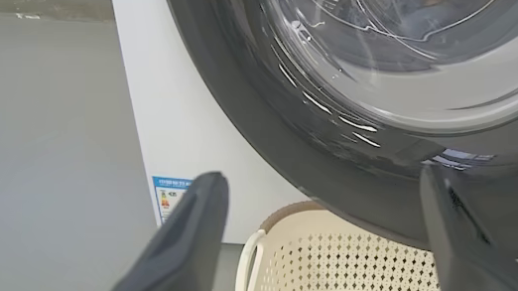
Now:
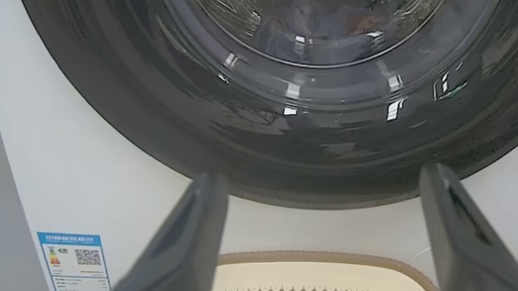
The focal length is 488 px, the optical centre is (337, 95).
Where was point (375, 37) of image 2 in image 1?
[444, 10]
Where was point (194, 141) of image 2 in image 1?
[287, 98]
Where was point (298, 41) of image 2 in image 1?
[373, 16]
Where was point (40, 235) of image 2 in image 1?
[154, 180]
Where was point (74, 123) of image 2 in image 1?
[186, 82]
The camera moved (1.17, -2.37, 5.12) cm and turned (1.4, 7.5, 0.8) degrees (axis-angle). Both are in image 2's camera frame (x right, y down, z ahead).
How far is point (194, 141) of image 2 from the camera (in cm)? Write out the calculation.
In image 1: (287, 98)
Lens distortion: small
Without the rotation = (287, 98) rotated by (-1.4, -7.5, -0.8) degrees = (221, 111)
Parallax in y = 111 - 141 = -30 px
Pixels from centre = 111 - 95 = 16 px
Depth = (focal length · move down - pixels from centre · move ahead) / parallax = (488 · (-2.37) - 16 · 5.12) / (-30) = (-1156.56 - 81.92) / (-30) = -1238.48 / (-30) = 41.3 cm
